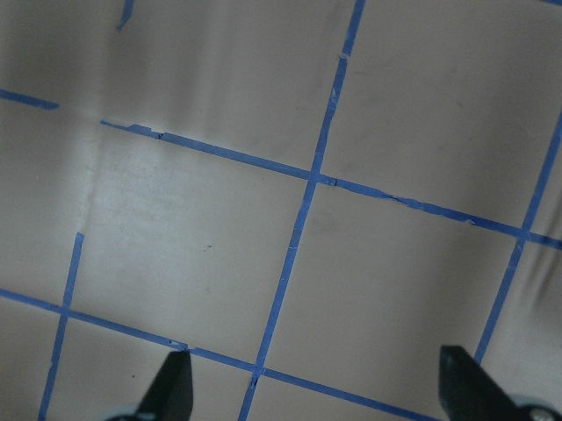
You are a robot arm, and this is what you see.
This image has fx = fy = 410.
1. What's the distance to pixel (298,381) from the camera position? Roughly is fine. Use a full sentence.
Pixel (298,381) appears at a camera distance of 48 cm.
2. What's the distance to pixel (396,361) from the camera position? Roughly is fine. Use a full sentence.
From the lens, pixel (396,361) is about 47 cm away.
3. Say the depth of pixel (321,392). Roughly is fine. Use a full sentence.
Along the camera's viewing axis, pixel (321,392) is 48 cm out.
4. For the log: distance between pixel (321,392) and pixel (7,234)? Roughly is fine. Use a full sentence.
The actual distance between pixel (321,392) and pixel (7,234) is close to 42 cm.
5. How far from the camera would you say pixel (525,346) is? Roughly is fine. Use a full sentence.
From where the picture was taken, pixel (525,346) is about 45 cm away.
